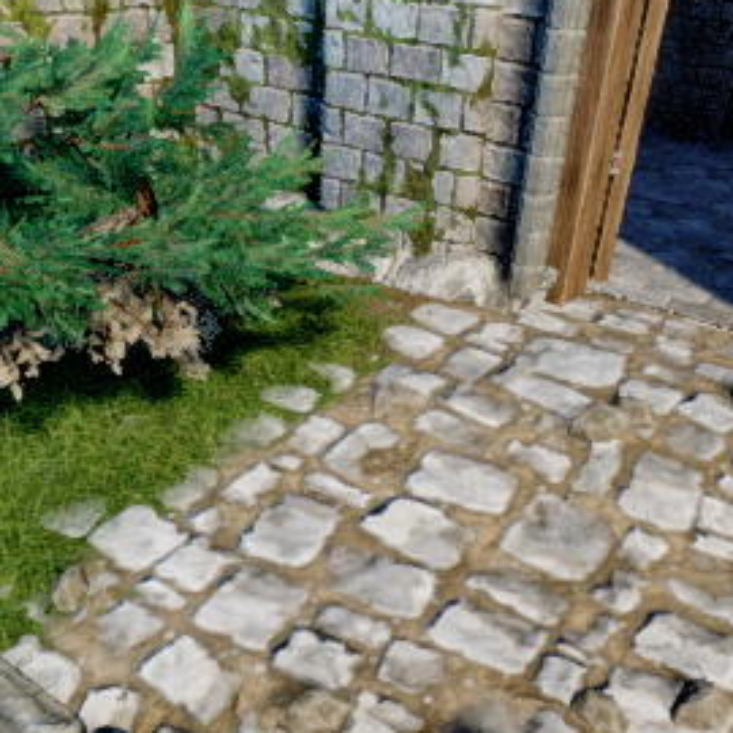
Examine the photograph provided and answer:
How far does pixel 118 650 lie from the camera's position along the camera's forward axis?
2785 millimetres

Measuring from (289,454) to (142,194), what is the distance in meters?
1.22

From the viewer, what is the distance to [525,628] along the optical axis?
9.41 feet

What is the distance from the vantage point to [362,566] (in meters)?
3.12

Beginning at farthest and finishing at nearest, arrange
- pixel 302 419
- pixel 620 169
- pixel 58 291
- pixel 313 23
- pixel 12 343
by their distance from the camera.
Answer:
pixel 313 23 → pixel 620 169 → pixel 302 419 → pixel 12 343 → pixel 58 291

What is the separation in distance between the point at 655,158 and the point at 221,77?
167 inches

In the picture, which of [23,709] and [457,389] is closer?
[23,709]

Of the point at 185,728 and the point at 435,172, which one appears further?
the point at 435,172

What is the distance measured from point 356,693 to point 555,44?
10.2 feet

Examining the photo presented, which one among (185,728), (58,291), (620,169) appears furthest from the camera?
(620,169)

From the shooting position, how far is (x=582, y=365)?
4243 millimetres

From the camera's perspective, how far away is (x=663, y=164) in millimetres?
8019

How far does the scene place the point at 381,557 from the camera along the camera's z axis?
10.4 feet

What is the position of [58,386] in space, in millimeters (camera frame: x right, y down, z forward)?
(-1403, 128, 4053)

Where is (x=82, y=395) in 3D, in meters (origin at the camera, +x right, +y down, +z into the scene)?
(-1.28, 0.16, 4.01)

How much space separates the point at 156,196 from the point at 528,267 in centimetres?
193

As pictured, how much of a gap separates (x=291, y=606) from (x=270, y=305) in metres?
1.14

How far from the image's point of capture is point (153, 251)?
130 inches

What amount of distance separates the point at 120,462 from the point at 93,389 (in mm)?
531

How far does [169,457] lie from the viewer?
3668 mm

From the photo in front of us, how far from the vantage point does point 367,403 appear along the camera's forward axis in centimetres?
399

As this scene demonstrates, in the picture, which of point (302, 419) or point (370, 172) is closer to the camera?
point (302, 419)

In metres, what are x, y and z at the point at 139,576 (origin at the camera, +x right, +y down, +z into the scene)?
(-0.82, 0.77, 3.07)
